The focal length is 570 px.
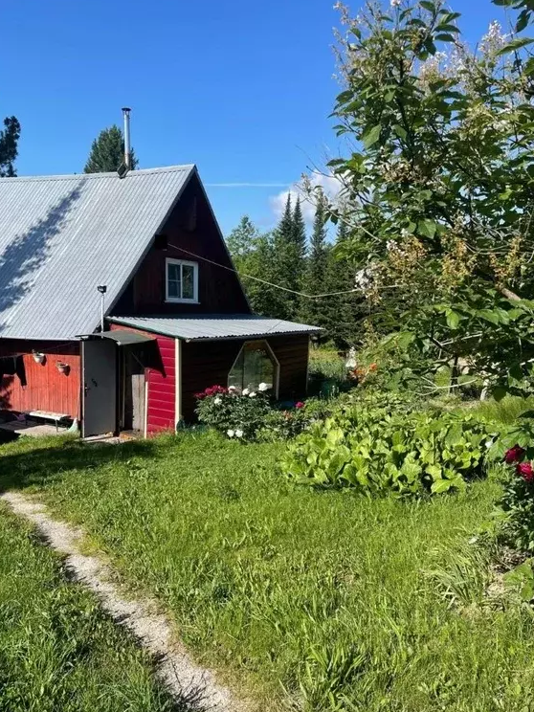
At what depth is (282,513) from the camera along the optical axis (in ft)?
18.5

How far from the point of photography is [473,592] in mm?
3781

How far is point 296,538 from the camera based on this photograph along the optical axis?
507 cm

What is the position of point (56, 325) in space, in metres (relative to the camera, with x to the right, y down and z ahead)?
(-4.80, -0.69, 12.93)

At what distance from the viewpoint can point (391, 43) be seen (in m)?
2.66

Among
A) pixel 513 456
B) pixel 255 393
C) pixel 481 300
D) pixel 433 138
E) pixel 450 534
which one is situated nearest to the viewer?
pixel 481 300

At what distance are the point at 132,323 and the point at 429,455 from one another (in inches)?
322

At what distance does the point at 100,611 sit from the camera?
160 inches

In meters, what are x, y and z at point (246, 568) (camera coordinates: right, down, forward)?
(-0.16, 1.69, 4.50)

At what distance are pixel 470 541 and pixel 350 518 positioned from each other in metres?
1.43

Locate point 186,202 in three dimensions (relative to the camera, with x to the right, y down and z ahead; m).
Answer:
(-2.18, -4.14, 15.25)

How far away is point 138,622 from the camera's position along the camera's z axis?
3996 millimetres

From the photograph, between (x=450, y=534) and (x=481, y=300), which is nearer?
(x=481, y=300)

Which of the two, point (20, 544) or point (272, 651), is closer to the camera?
point (272, 651)

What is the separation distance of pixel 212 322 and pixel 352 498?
30.5ft

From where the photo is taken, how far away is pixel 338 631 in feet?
11.5

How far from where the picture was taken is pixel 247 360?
1531cm

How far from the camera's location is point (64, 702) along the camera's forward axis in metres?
3.02

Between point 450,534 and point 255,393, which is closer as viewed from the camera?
point 450,534

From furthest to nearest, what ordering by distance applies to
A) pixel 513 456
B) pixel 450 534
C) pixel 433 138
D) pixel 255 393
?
1. pixel 255 393
2. pixel 450 534
3. pixel 513 456
4. pixel 433 138

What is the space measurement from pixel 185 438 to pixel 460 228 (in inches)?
368

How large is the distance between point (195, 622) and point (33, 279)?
12.6m

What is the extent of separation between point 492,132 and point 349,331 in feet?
94.5
